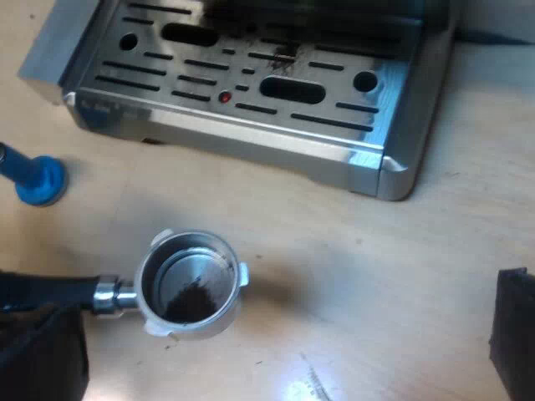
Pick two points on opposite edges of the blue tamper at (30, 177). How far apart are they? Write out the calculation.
True span ≈ 4.6 cm
Opposite edges: (23, 202), (36, 157)
Span in the image = √((36 - 23)² + (202 - 157)²) = 47 px
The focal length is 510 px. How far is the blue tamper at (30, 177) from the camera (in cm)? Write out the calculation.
Depth = focal length × true span / span in the image = 510 × 4.6 / 47 = 49.9 cm
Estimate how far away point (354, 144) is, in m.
0.387
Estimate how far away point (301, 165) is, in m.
0.418
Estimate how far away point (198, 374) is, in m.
0.414
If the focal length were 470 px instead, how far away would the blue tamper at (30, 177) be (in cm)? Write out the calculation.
Depth = focal length × true span / span in the image = 470 × 4.6 / 47 = 46.0 cm
